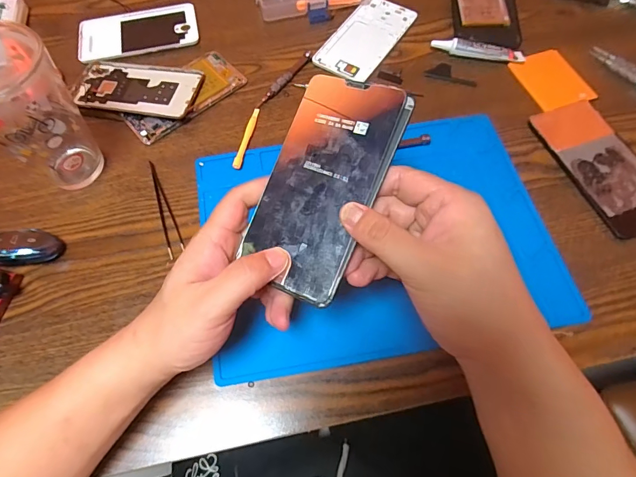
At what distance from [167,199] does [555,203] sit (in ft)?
1.267

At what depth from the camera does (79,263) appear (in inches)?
14.54

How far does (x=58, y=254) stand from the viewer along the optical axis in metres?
0.366

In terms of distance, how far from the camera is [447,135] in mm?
442

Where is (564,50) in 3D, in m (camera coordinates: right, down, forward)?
(0.292, -0.227, 0.506)

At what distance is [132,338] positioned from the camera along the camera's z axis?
25.5 centimetres

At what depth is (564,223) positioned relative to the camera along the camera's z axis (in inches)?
16.17

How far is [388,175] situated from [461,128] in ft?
0.741

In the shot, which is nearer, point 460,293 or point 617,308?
point 460,293

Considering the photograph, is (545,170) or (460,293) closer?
(460,293)

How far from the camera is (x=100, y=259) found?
0.371 m

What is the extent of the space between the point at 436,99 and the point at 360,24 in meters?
0.147

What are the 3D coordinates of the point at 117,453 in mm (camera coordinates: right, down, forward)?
(-155, 164, 301)

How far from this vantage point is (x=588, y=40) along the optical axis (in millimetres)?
514

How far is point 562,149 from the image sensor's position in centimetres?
44.1

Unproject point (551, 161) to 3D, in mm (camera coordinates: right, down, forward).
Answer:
(235, -80, 436)

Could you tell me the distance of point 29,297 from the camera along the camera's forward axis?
0.349 meters

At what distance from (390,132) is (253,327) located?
0.644ft

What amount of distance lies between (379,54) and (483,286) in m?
0.364

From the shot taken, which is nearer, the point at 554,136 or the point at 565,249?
the point at 565,249

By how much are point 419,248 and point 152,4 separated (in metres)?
0.517

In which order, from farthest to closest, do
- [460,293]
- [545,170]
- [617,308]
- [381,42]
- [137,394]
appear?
[381,42], [545,170], [617,308], [137,394], [460,293]

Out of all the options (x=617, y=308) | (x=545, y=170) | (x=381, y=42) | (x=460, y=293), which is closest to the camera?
(x=460, y=293)
